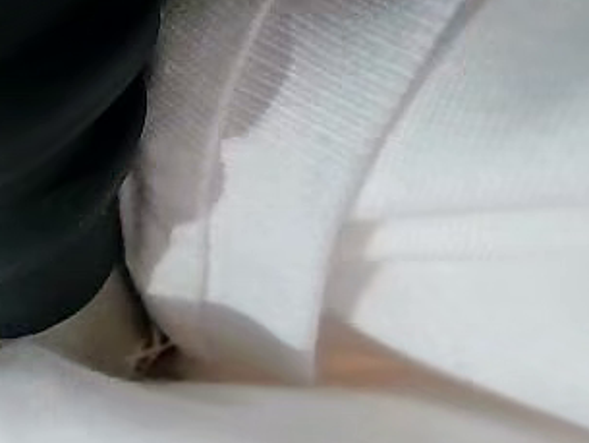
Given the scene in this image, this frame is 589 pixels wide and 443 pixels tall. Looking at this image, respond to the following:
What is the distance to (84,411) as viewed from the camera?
0.070 m

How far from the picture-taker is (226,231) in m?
0.071

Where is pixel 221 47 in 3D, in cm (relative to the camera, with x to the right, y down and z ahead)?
(-0.8, -1.7, 6.4)

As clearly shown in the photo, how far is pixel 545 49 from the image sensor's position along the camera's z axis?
0.220 feet

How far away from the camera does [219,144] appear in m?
0.067

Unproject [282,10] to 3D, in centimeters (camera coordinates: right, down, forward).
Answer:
(-0.2, -2.0, 6.4)

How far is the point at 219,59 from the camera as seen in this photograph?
0.212ft

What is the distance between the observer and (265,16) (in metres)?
0.064

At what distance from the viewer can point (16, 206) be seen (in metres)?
0.058

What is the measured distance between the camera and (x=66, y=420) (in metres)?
0.069

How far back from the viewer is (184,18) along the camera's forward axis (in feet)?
0.213
